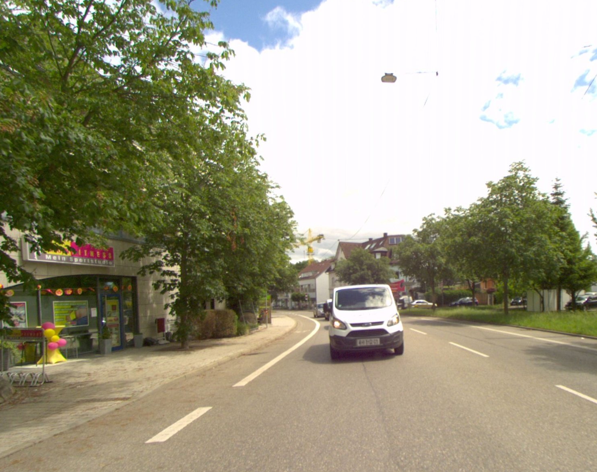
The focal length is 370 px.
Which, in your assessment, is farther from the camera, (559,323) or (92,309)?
(92,309)

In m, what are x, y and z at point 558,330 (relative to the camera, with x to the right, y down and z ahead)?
(10.55, 3.66, 12.99)

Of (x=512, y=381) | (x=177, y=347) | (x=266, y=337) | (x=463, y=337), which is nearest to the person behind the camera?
(x=512, y=381)

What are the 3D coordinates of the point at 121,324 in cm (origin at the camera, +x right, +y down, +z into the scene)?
(-671, 353, 1541)

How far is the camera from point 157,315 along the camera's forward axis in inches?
681

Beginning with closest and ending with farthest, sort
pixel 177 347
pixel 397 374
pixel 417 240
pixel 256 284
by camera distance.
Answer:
pixel 397 374, pixel 177 347, pixel 256 284, pixel 417 240

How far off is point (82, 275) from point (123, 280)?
6.16 feet

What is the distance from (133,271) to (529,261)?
18.1m

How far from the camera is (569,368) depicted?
700 centimetres

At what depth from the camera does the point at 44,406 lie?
7541mm

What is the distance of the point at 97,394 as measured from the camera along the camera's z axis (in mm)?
8325

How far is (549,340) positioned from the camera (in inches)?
454

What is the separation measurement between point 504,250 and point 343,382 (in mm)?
15062

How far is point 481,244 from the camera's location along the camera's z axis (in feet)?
59.4

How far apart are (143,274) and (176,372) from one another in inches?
209

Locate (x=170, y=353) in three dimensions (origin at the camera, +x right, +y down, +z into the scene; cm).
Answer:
(-468, 447, 1437)

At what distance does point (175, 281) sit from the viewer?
19.2m

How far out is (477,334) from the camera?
1434cm

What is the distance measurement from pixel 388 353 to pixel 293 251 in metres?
12.2

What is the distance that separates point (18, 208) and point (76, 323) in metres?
9.69

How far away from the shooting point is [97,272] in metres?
14.6

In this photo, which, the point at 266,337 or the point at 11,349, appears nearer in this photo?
the point at 11,349
